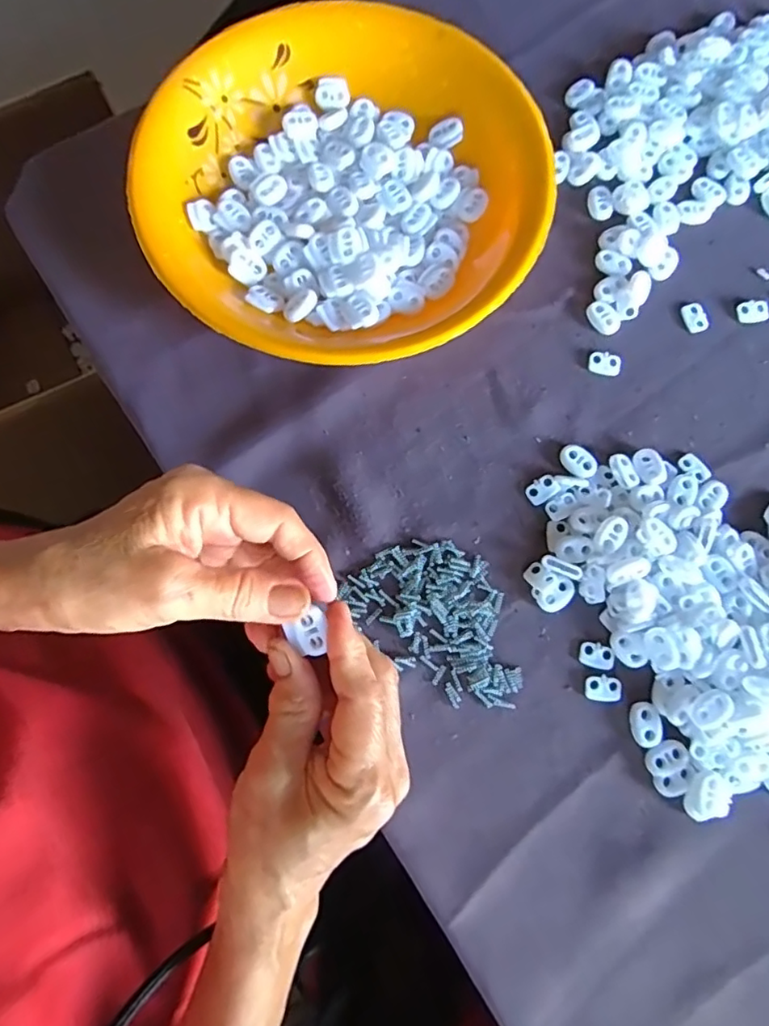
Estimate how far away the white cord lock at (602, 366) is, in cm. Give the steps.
Edge pixels: (587, 363), (621, 363)
True size ~ 2.1 cm
Size in pixels = 621 - 587 = 34 px
Focal length ~ 580 px
Depth = focal length * true size / size in pixels = 580 * 2.1 / 34 = 35.8 cm
